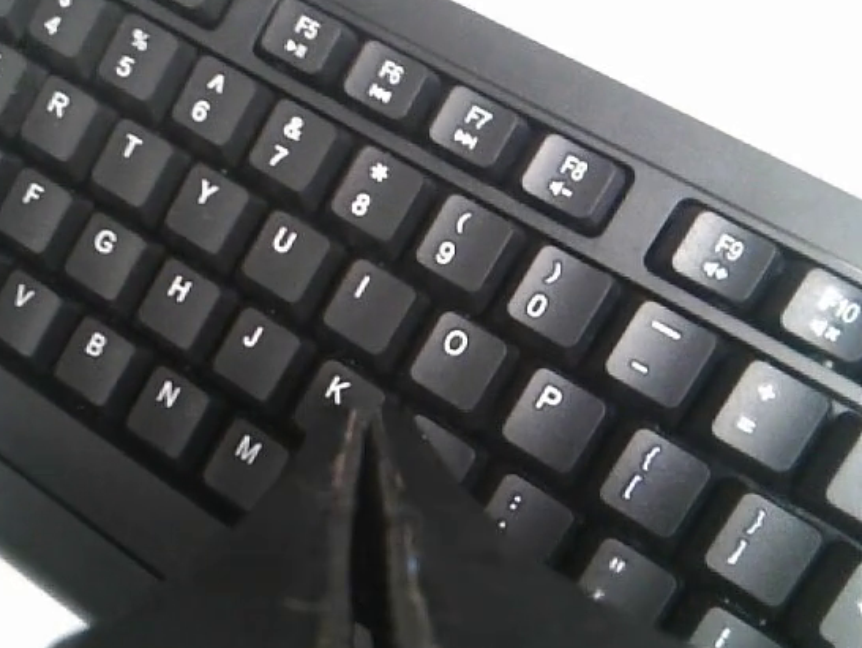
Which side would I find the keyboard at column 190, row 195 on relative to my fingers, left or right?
left

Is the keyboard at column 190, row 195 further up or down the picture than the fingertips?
up

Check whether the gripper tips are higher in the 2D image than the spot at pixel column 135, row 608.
yes

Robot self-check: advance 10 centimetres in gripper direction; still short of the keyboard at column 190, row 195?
no

